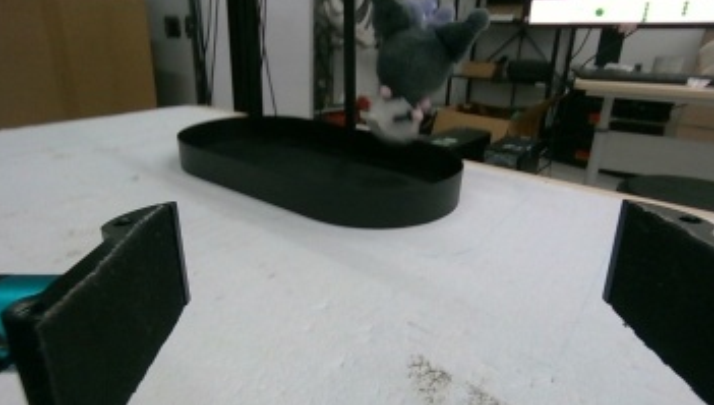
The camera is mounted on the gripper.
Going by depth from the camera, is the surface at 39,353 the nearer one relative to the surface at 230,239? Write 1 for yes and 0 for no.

1

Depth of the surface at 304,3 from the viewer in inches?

approx. 83.9 inches

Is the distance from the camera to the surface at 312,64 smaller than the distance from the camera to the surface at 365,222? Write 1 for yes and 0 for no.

0

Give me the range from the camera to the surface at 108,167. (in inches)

approx. 16.7 inches

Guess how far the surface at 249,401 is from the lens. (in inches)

approx. 6.5 inches

